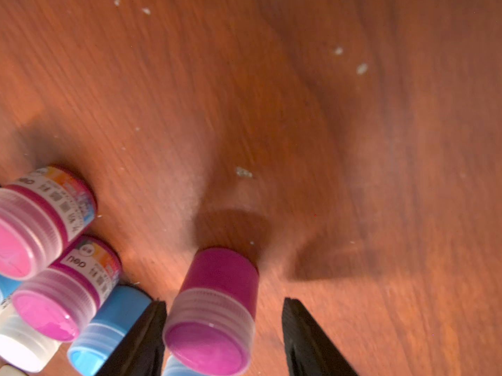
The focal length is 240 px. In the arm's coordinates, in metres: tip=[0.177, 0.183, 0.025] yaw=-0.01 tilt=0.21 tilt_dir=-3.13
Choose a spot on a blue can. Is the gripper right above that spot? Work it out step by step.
Blue can: at (91, 348)
Where the gripper would land: (230, 316)
Error right in the image ≈ -0.063 m
Error up in the image ≈ -0.026 m
Image right, in the arm's axes = (cos(yaw), sin(yaw)) = (cos(-0.01), sin(-0.01)) = (1.000, -0.010)
Image up, in the arm's axes = (-sin(yaw), cos(yaw)) = (0.010, 1.000)
Move = error right × image right + error up × image up = -0.063 × (1.000, -0.010) + (-0.026) × (0.010, 1.000) = (-0.063, -0.025) m
Target = tip + move = (0.177, 0.183) + (-0.063, -0.025) = (0.114, 0.158) m
Distance to move = √((-0.063)² + (-0.025)²) = 0.068 m
Lined up (within 0.02 m)? 0.068 ≥ 0.02, so no
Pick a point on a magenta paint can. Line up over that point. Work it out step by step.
Magenta paint can: at (19, 224)
Where the gripper would land: (230, 316)
Error right in the image ≈ -0.073 m
Error up in the image ≈ 0.038 m
Image right, in the arm's axes = (cos(yaw), sin(yaw)) = (cos(-0.01), sin(-0.01)) = (1.000, -0.010)
Image up, in the arm's axes = (-sin(yaw), cos(yaw)) = (0.010, 1.000)
Move = error right × image right + error up × image up = -0.073 × (1.000, -0.010) + 0.038 × (0.010, 1.000) = (-0.073, 0.039) m
Target = tip + move = (0.177, 0.183) + (-0.073, 0.039) = (0.104, 0.222) m
Distance to move = √((-0.073)² + 0.039²) = 0.083 m
Already lined up (within 0.02 m)? 0.083 ≥ 0.02, so no
